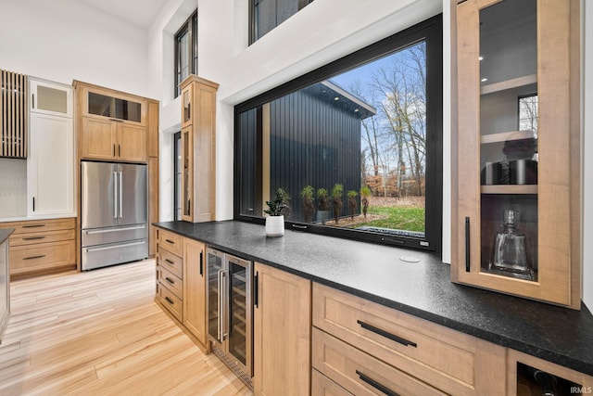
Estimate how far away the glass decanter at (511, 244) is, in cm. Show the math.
Opposite edges: (511, 209), (511, 276)
Actual size: about 24.3 cm
Size in pixels = 276 - 209 = 67 px
Focal length: about 240 px
Distance from the camera = focal length * actual size / size in pixels = 240 * 24.3 / 67 = 87.0 cm
